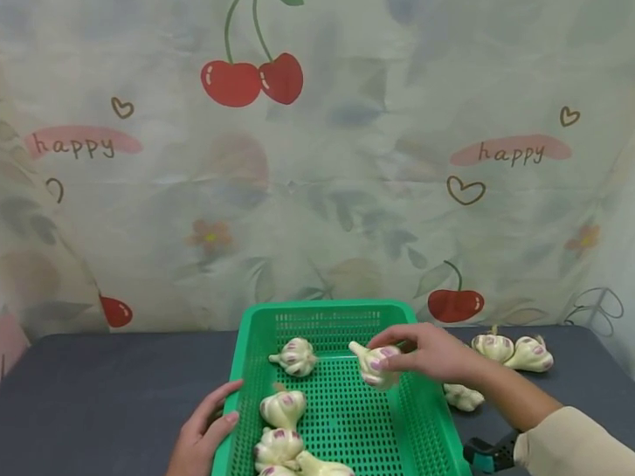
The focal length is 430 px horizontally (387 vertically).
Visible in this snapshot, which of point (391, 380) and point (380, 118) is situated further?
point (380, 118)

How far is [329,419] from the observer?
61.9cm

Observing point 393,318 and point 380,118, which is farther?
point 393,318

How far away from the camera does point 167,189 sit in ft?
2.159

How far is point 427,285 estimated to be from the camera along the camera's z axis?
2.512ft

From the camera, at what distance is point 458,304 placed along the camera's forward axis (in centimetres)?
78.7

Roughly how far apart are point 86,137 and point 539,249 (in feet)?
2.321

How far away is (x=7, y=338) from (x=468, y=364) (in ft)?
2.345

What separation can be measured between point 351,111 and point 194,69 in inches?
8.55

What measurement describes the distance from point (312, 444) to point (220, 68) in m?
0.574

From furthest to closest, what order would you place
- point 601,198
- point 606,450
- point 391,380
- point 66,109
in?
point 601,198
point 66,109
point 391,380
point 606,450

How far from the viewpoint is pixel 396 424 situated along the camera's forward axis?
0.606 m

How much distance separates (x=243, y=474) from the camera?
496mm

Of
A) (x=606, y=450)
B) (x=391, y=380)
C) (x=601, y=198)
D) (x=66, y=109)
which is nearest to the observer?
(x=606, y=450)

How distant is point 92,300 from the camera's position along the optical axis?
82.8 centimetres

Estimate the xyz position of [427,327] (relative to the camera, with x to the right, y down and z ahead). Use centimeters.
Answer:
(12.8, 11.5, 49.6)

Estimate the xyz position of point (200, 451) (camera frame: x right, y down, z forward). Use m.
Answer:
(-0.125, 0.255, 0.470)

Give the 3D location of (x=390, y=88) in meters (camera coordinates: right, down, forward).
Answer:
(0.102, -0.230, 0.603)

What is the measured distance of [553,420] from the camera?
14.97 inches

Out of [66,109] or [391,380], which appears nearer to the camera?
[391,380]

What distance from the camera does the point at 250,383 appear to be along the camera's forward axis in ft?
1.971

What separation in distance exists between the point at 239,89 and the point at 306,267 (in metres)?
0.333

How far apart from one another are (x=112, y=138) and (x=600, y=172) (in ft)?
2.326
